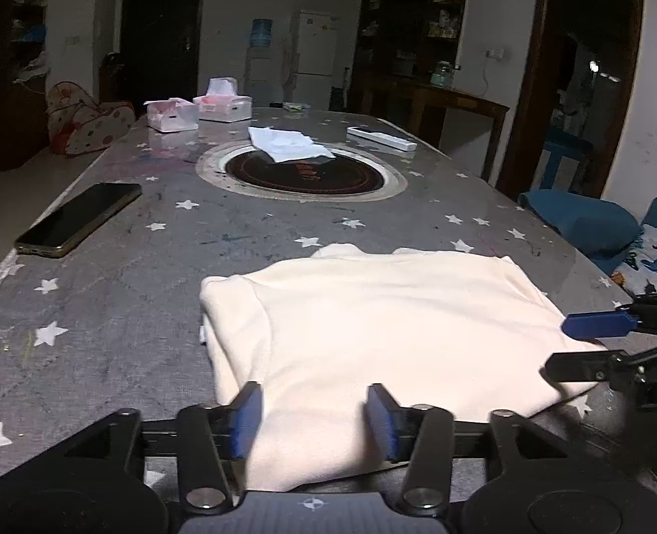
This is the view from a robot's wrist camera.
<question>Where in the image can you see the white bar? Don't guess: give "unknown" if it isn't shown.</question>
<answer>(381,139)</answer>
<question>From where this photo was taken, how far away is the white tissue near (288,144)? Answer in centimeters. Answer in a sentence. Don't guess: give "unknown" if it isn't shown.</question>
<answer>That's 64.0 cm.</answer>
